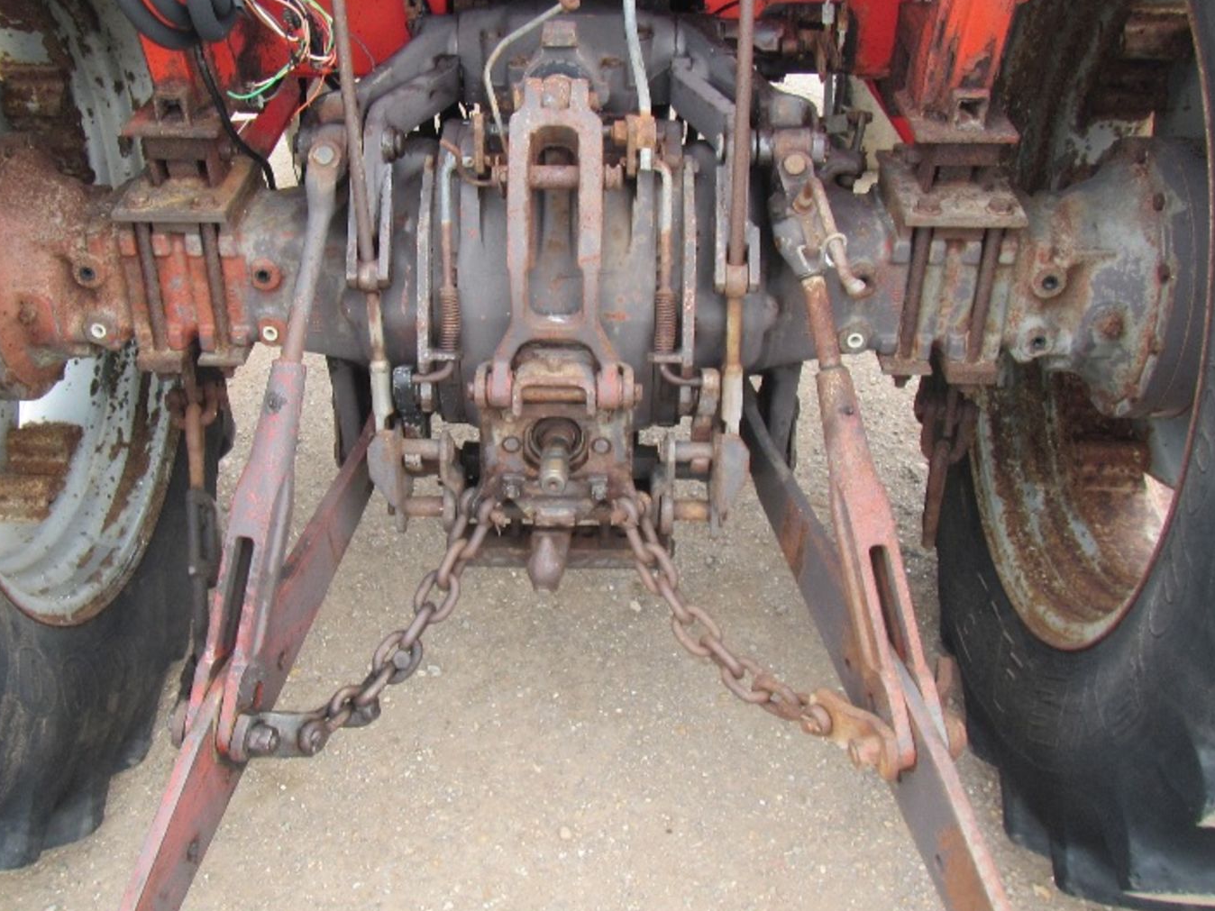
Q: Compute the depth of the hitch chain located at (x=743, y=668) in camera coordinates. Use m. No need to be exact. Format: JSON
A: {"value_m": 1.5}
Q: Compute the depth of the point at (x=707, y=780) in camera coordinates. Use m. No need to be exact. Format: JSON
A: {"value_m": 2.1}
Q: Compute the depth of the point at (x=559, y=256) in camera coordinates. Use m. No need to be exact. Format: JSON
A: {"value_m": 1.7}
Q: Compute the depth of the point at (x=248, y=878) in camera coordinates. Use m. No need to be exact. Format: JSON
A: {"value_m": 1.9}
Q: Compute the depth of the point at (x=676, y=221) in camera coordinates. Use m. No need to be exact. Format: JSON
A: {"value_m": 1.7}
